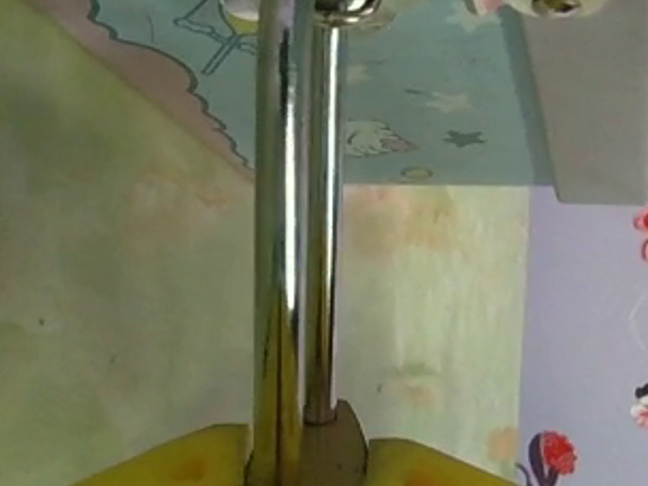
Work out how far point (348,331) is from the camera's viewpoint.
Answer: Approximately 23.1 centimeters
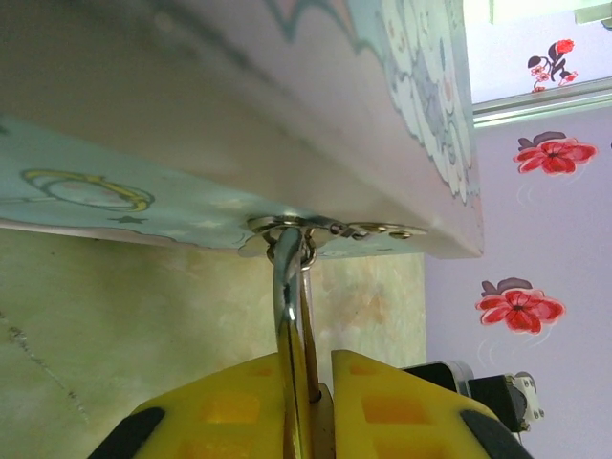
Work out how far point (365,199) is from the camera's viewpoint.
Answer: Approximately 5.6 centimeters
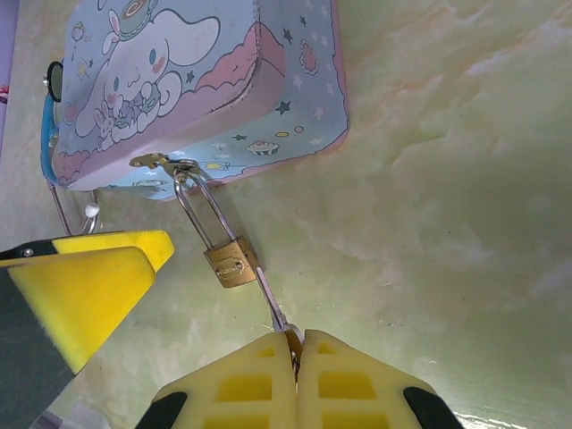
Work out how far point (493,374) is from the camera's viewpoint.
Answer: Approximately 13.2 centimeters
